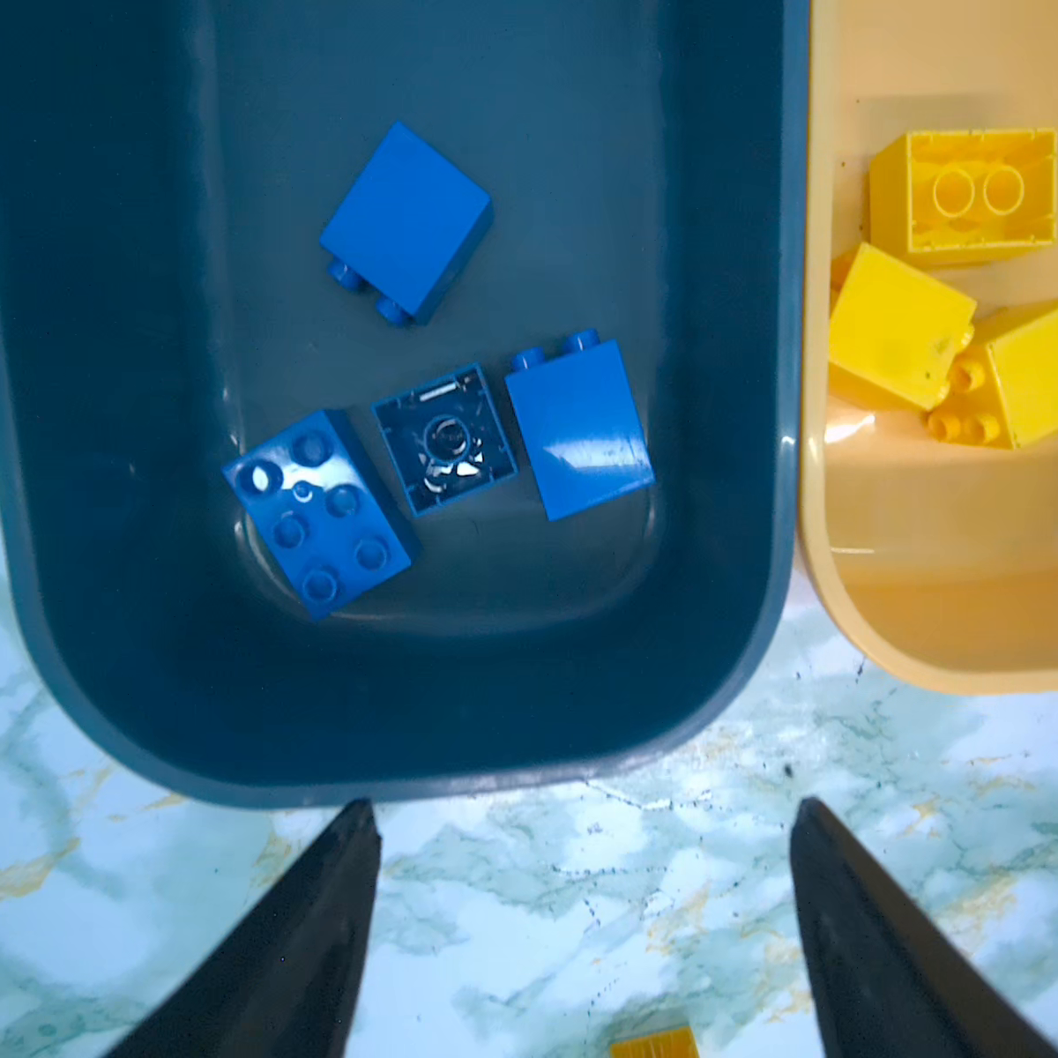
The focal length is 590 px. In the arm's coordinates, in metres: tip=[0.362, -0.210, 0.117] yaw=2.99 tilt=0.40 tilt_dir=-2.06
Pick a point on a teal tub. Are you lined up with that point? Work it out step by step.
Teal tub: at (83, 459)
Spot straight below the gripper: (530, 635)
Gap right in the picture ≈ -0.101 m
Gap up in the picture ≈ 0.055 m
Picture right, in the arm's axes = (cos(yaw), sin(yaw)) = (cos(2.99), sin(2.99)) = (-0.989, 0.151)
Picture up, in the arm's axes = (-sin(yaw), cos(yaw)) = (-0.151, -0.989)
Move = gap right × picture right + gap up × picture up = -0.101 × (-0.989, 0.151) + 0.055 × (-0.151, -0.989) = (0.092, -0.070) m
Goal = tip + move = (0.362, -0.210) + (0.092, -0.070) = (0.454, -0.280) m
Length of the move = √(0.092² + (-0.070)²) = 0.116 m
Lined up (within 0.02 m)? 0.116 ≥ 0.02, so no
